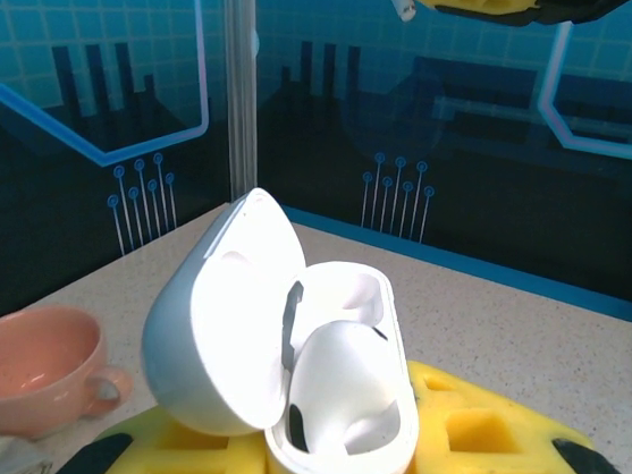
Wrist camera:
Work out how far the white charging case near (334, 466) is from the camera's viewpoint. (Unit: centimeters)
5.4 centimeters

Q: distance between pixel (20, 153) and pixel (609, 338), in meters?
0.750 meters

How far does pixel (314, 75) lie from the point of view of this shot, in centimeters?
73.5 centimeters

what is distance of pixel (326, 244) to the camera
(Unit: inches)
28.9 inches

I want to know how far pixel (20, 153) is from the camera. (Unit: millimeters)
518 millimeters

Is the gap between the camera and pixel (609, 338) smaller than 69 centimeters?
Yes

